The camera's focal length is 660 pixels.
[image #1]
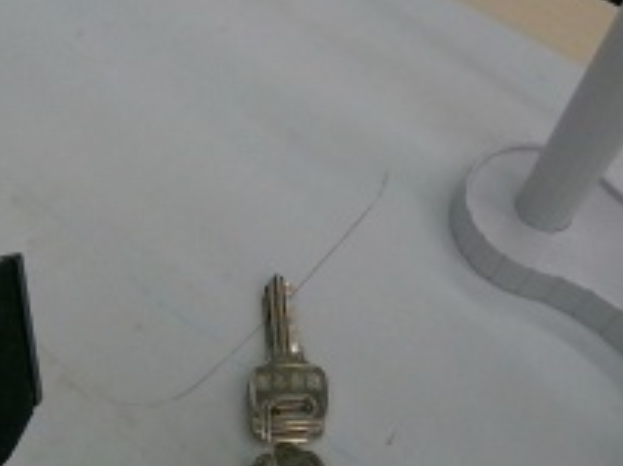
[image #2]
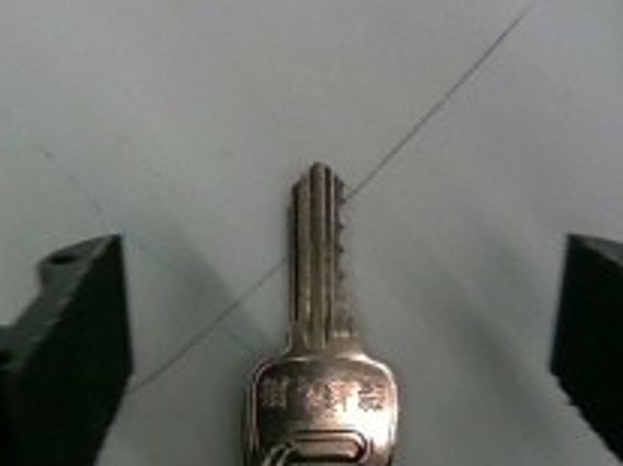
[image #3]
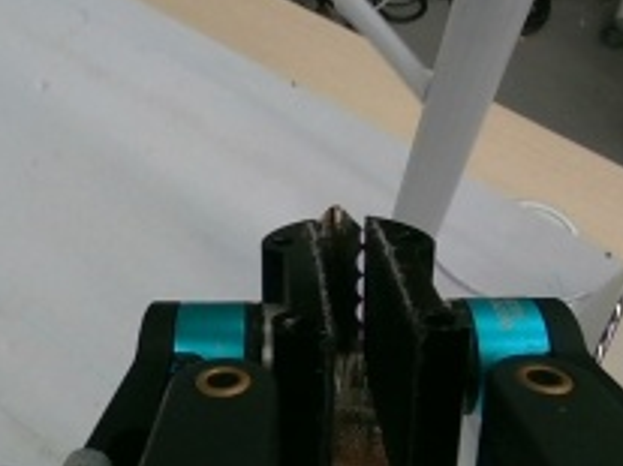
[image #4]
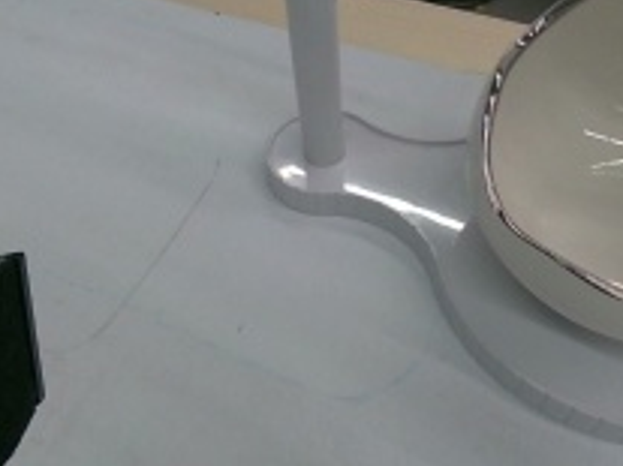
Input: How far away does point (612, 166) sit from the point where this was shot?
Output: I'd estimate 283 mm.
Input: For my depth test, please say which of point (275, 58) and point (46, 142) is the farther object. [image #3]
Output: Point (275, 58) is farther.
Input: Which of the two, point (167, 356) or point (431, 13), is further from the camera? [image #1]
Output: Point (431, 13) is farther.
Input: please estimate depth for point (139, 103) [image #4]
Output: Looks like 376 mm.
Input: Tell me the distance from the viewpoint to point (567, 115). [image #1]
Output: I'd estimate 202 mm.
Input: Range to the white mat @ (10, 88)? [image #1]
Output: About 263 mm.
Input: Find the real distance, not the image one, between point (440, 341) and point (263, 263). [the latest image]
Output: Around 88 mm.
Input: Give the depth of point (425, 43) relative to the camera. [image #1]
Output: I'd say 299 mm.
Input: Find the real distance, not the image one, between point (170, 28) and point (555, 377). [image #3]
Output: Estimated: 396 mm.
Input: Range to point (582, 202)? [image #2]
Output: Roughly 118 mm.
